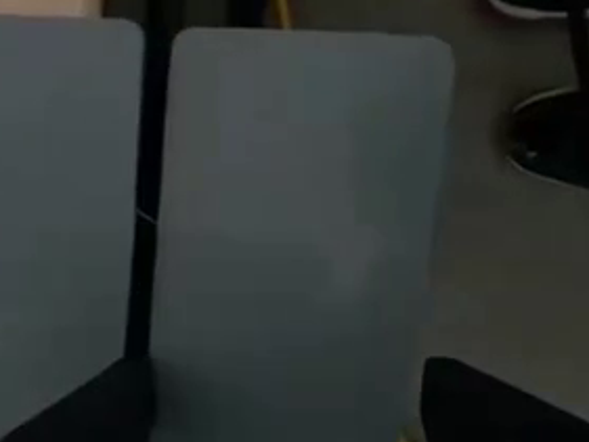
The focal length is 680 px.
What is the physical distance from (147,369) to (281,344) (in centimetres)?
2.1

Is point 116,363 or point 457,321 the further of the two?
point 457,321

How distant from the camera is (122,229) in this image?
0.100 metres

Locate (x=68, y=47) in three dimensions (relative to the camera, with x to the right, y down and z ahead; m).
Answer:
(-0.033, -0.026, 0.099)

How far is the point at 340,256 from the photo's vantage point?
95mm

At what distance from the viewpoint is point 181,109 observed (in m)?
0.094

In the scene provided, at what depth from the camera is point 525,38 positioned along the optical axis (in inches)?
30.64

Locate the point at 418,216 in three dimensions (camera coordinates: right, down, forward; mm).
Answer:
(16, 0, 93)

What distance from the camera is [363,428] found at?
9.7 centimetres

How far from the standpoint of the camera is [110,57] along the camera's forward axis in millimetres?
98

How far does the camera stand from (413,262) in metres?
0.094

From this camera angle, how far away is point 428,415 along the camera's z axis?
0.341 feet

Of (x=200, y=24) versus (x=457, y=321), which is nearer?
(x=200, y=24)

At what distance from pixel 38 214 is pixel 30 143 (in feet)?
0.036

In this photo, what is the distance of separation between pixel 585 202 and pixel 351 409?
2.464 feet

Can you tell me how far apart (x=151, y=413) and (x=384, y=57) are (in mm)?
61

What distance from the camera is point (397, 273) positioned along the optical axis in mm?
94

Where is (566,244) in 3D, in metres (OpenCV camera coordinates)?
(0.300, 0.027, 0.788)

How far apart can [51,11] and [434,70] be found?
0.057 m

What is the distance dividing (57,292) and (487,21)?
0.759m
